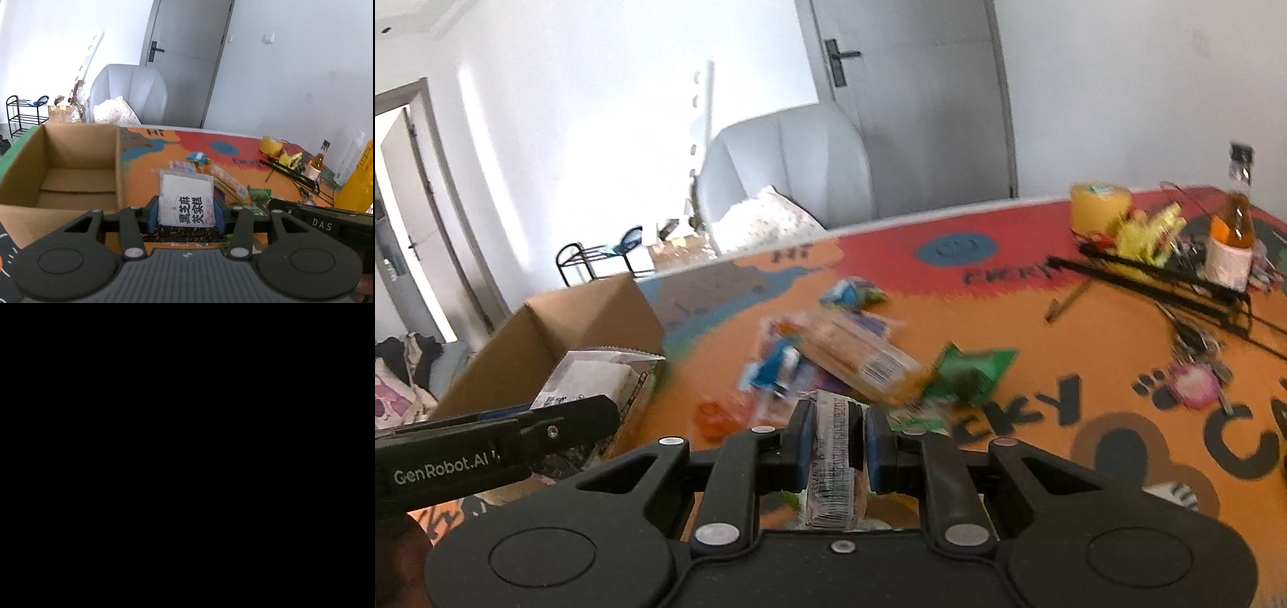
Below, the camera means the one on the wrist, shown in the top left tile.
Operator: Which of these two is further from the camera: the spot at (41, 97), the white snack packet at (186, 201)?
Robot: The spot at (41, 97), I'd say.
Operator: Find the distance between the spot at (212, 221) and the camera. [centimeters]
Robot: Approximately 13.1 cm.
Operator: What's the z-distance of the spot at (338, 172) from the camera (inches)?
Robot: 20.8 in.
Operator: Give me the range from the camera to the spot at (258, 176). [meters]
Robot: It's roughly 0.442 m from the lens.
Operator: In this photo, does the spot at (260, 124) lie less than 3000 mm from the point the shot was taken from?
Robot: yes
